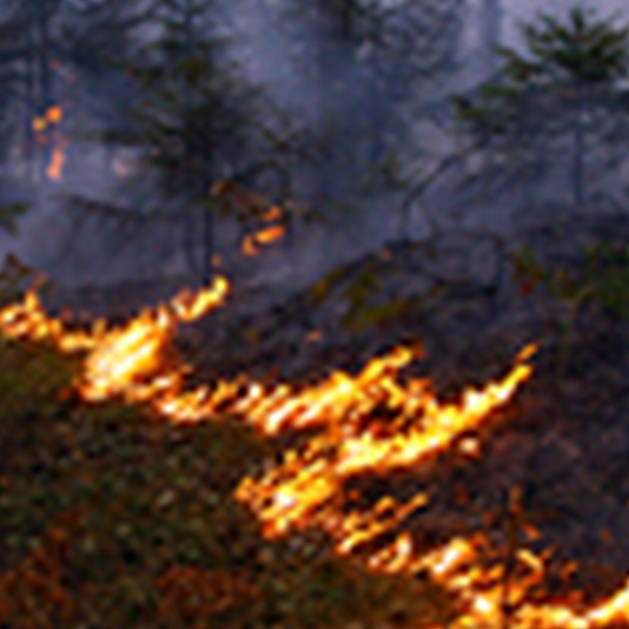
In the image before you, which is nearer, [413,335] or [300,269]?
[413,335]

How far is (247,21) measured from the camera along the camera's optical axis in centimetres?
2417

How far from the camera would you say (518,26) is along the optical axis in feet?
34.4

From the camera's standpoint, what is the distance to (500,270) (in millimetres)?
8295

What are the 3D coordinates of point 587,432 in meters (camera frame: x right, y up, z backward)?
(1.66, -0.72, -6.27)

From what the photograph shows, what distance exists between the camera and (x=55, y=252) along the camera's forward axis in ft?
79.6

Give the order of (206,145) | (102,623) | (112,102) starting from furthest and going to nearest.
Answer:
(112,102)
(206,145)
(102,623)

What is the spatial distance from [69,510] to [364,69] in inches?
460

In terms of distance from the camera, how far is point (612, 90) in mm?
10369

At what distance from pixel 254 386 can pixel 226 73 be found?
524cm

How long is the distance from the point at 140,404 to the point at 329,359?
1459mm

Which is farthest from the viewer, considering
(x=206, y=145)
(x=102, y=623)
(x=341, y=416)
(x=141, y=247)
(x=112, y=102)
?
(x=112, y=102)

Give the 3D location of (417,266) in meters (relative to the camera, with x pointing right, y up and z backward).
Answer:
(0.86, 0.40, -8.55)

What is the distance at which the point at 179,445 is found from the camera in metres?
6.88

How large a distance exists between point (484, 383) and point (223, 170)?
9415 mm

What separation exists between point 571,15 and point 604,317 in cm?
346

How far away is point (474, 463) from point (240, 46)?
57.4 feet

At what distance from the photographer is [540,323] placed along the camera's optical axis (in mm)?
7410

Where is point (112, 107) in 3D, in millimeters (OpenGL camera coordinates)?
(-5203, 5343, -26211)

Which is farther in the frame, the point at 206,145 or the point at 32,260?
the point at 32,260

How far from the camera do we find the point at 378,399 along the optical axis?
6.98 m

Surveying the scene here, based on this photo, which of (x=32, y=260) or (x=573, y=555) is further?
(x=32, y=260)

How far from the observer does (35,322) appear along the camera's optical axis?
31.5 feet
